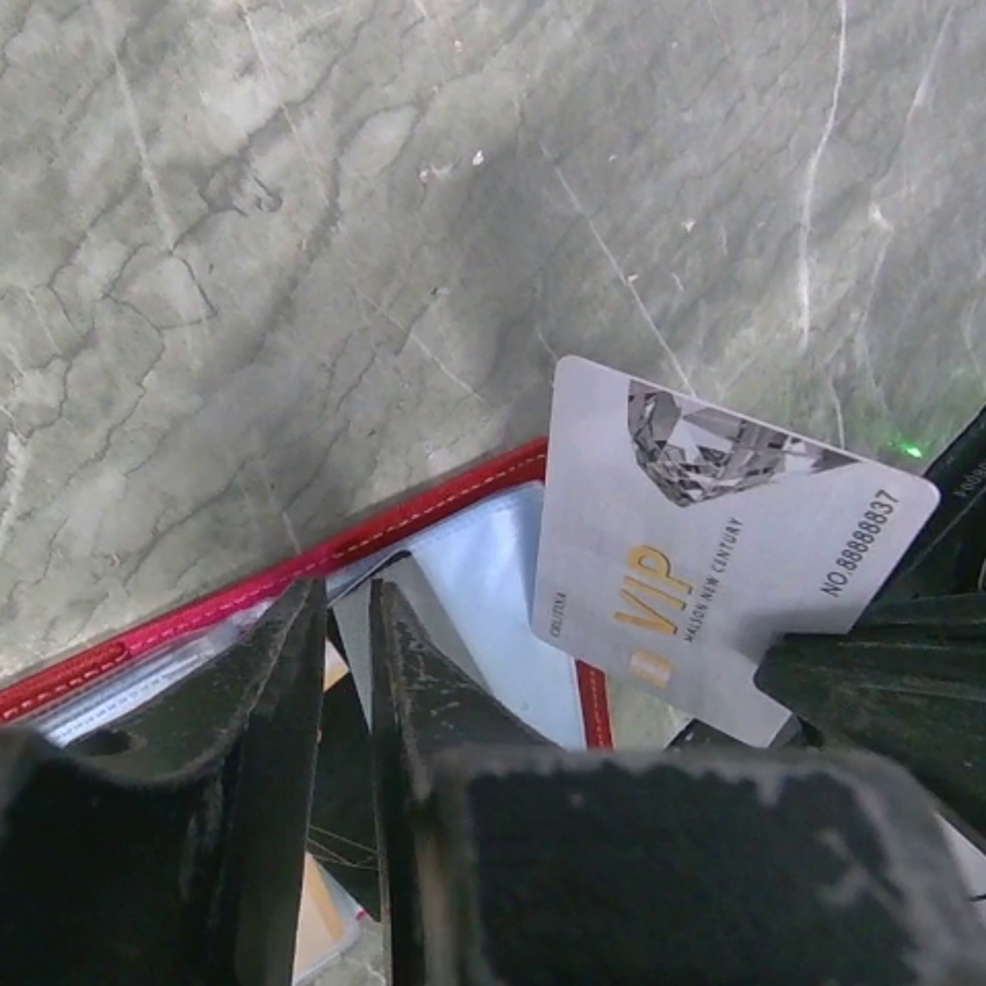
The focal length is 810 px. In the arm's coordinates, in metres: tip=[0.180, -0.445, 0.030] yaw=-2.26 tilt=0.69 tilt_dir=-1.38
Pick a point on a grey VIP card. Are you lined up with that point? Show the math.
Grey VIP card: at (711, 544)
Where the gripper would land, going straight down: (351, 570)
Offset right in the image ≈ 0.041 m
Offset up in the image ≈ 0.017 m
Image right, in the arm's axes = (cos(yaw), sin(yaw)) = (cos(-2.26), sin(-2.26)) = (-0.636, -0.772)
Image up, in the arm's axes = (-sin(yaw), cos(yaw)) = (0.772, -0.636)
Move = offset right × image right + offset up × image up = 0.041 × (-0.636, -0.772) + 0.017 × (0.772, -0.636) = (-0.013, -0.042) m
Target = tip + move = (0.180, -0.445) + (-0.013, -0.042) = (0.167, -0.487) m
Length of the move = √((-0.013)² + (-0.042)²) = 0.044 m
Lined up (within 0.02 m)? 0.044 ≥ 0.02, so no
